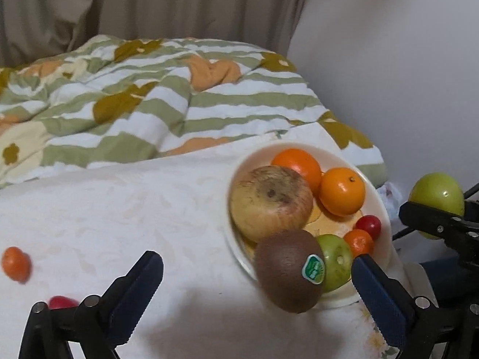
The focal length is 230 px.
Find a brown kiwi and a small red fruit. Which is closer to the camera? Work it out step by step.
Brown kiwi: pixel (289, 258), depth ≈ 14.1 cm
Small red fruit: pixel (369, 224), depth ≈ 23.1 cm
Depths: 14.1 < 23.1
Answer: brown kiwi
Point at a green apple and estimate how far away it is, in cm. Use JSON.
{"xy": [337, 253], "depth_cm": 17.6}
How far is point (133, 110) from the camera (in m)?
0.454
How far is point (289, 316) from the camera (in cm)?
18.7
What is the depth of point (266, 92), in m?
0.727
